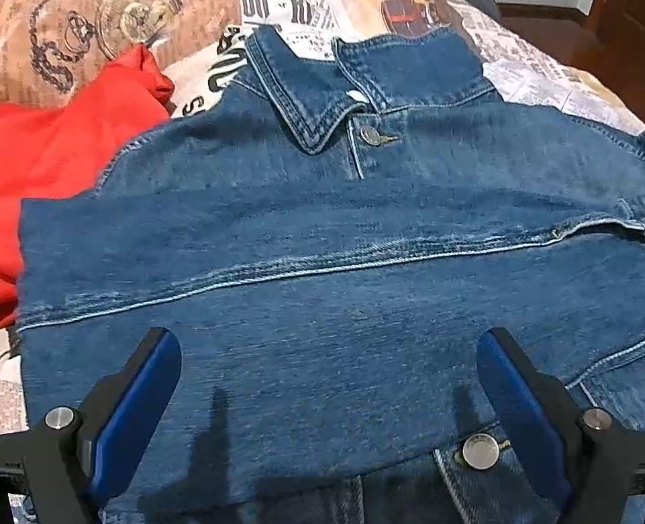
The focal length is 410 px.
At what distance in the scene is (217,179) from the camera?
0.251 metres

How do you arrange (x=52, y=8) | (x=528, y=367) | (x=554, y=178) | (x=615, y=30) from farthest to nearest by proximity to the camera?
(x=615, y=30), (x=52, y=8), (x=554, y=178), (x=528, y=367)

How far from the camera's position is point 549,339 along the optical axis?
6.97 inches

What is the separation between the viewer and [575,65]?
137.4cm

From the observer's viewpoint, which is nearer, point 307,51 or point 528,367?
point 528,367

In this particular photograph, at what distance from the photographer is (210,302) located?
19.7 cm

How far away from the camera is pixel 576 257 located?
207mm

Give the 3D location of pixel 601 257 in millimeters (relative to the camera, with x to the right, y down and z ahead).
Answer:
(167, 1, 207)

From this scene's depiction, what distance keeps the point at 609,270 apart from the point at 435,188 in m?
0.120

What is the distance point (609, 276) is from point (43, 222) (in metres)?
0.356

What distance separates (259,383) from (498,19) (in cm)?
160.5

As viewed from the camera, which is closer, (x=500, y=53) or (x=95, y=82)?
(x=95, y=82)

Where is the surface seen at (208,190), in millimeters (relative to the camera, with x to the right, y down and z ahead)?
(-70, -43, 242)

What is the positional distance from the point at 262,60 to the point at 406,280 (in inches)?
6.98

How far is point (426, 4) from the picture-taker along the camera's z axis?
1.626ft

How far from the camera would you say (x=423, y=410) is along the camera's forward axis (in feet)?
0.525

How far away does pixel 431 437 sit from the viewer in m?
0.152

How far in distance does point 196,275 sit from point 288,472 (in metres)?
0.110

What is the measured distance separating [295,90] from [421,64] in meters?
0.107

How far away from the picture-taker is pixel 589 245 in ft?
0.699

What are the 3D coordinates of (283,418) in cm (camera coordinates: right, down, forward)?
(-1.6, 6.5, 16.2)

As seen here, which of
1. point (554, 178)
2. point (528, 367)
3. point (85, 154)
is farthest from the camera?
point (85, 154)
